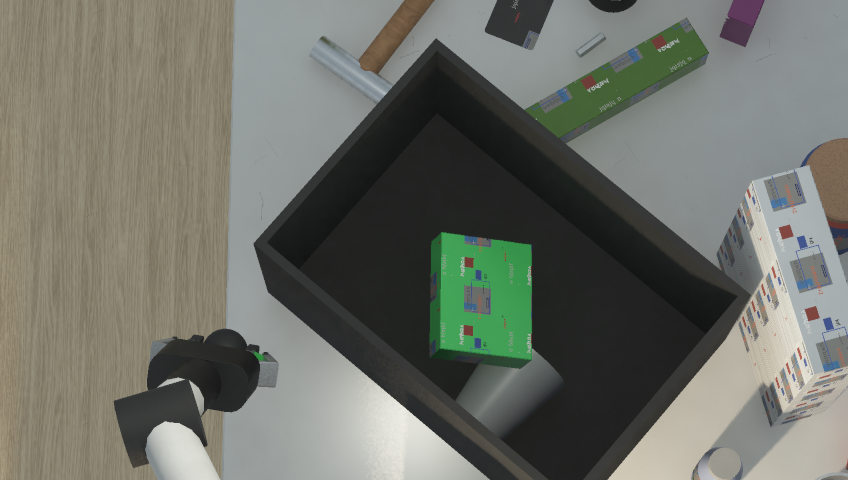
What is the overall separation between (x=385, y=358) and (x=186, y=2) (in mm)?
1044

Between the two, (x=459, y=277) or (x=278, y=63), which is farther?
(x=278, y=63)

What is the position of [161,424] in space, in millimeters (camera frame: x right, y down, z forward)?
(-214, 150, 2139)

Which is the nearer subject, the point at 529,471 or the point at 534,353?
the point at 529,471

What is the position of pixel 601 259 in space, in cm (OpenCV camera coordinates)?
(17.8, 2.0, 263.7)

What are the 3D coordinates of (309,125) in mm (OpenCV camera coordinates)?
(-117, -117, 2673)

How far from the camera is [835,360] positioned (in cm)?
231.0

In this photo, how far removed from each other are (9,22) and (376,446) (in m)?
0.999

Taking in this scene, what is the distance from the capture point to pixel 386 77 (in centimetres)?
268.4

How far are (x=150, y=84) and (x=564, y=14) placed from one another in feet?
2.583

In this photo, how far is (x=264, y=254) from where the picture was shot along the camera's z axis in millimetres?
2426

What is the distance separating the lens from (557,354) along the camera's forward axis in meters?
2.616

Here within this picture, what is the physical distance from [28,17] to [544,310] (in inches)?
39.64

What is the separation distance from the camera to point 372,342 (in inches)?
94.44

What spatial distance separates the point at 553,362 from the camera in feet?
8.577

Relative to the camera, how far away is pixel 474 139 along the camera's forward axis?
8.688ft

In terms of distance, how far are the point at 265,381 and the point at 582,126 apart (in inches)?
18.33

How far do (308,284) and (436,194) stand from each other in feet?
0.929

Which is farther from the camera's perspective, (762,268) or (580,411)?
(580,411)

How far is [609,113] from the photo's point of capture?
2650mm

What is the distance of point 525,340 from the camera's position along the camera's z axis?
2.507 m
